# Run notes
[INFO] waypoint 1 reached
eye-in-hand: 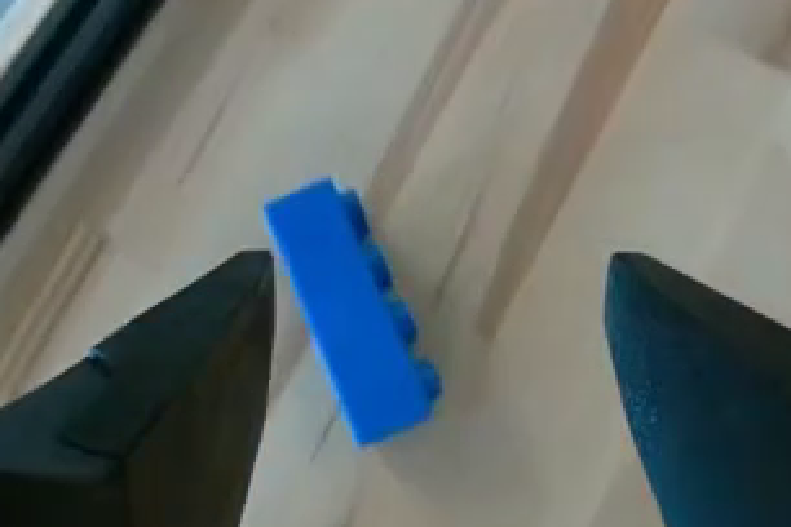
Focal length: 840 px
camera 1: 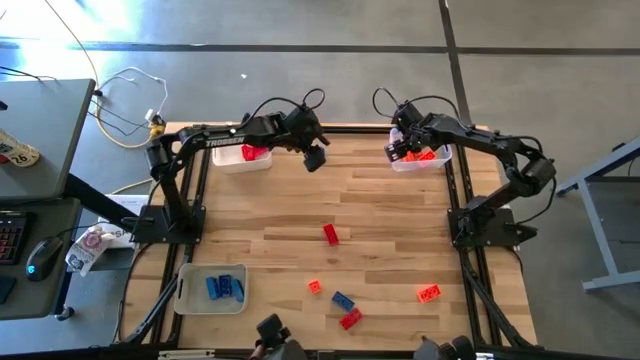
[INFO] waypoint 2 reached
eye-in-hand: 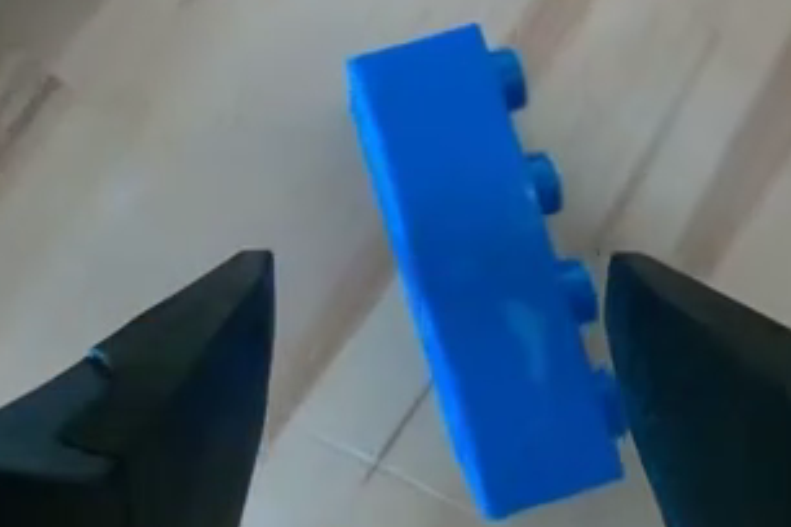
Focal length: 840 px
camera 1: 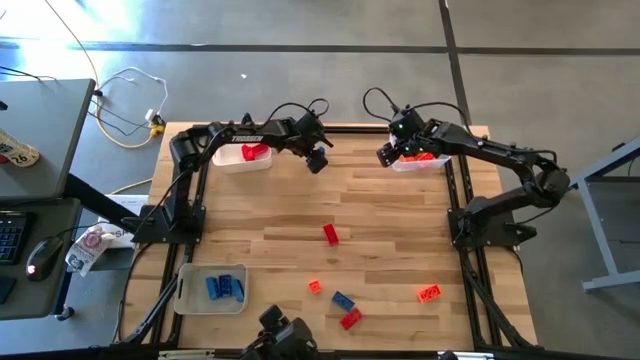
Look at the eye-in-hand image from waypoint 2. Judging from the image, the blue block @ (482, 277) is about 63 mm long.
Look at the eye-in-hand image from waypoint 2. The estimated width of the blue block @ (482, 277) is 21 mm.
